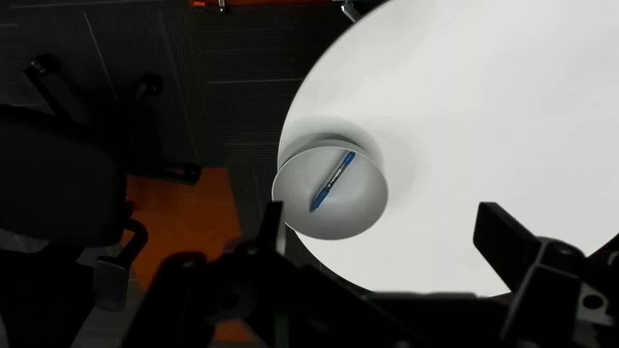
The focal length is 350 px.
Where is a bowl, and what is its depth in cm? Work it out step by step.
Location: (341, 231)
Opposite edges: (309, 149), (353, 236)
Apparent span = √((353 − 309)² + (236 − 149)²) = 97 px
Real span ≈ 15.4 cm
Distance = focal length × real span / apparent span = 350 × 15.4 / 97 = 55.6 cm
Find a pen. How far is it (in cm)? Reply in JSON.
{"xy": [331, 182], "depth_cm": 56.2}
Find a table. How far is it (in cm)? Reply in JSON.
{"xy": [473, 121], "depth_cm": 51.5}
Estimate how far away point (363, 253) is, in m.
0.67
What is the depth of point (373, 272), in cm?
70.0
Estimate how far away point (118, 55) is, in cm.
119.6
